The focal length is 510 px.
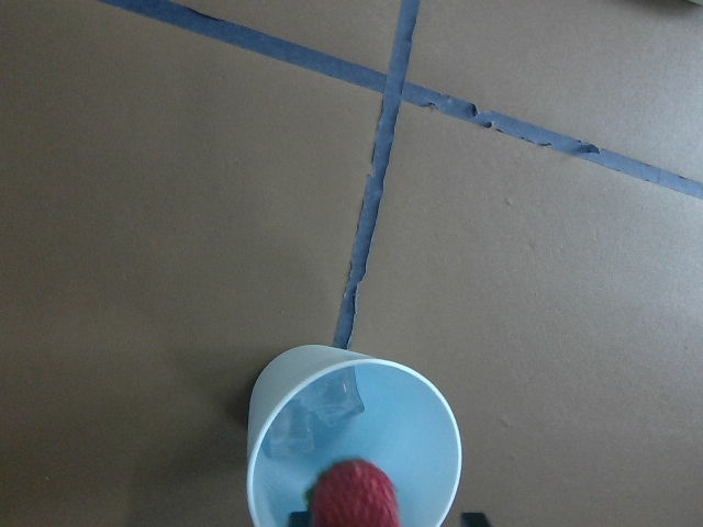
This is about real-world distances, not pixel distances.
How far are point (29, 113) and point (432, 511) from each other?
8.83 inches

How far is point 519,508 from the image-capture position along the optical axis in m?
0.29

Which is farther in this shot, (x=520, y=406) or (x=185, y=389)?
(x=520, y=406)

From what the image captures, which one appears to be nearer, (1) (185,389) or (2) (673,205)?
(1) (185,389)

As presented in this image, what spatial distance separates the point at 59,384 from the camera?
0.712 ft

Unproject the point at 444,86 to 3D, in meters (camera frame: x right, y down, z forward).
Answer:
(0.048, -0.095, 0.268)

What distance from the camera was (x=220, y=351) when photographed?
9.35 inches

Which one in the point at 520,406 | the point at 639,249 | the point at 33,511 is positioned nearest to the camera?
the point at 33,511

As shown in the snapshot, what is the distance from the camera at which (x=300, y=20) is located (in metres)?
0.24

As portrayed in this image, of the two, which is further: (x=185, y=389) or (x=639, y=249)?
(x=639, y=249)

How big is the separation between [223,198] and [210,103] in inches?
1.69

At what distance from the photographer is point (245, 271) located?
24.0cm

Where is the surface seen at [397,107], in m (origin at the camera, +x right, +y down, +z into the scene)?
(0.023, -0.081, 0.260)

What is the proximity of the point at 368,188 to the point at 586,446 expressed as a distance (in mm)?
205

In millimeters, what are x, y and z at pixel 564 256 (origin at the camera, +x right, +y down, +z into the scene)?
(123, -6, 297)

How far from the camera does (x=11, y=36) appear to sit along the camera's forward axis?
206 millimetres

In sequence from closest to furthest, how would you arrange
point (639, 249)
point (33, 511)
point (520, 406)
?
point (33, 511), point (520, 406), point (639, 249)

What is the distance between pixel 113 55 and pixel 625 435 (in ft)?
1.15

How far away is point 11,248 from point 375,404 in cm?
16.9

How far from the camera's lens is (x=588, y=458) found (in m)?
0.31

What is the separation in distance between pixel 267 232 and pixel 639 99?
0.24 meters

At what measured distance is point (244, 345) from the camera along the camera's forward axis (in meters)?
0.24

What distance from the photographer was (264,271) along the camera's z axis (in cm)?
24.2
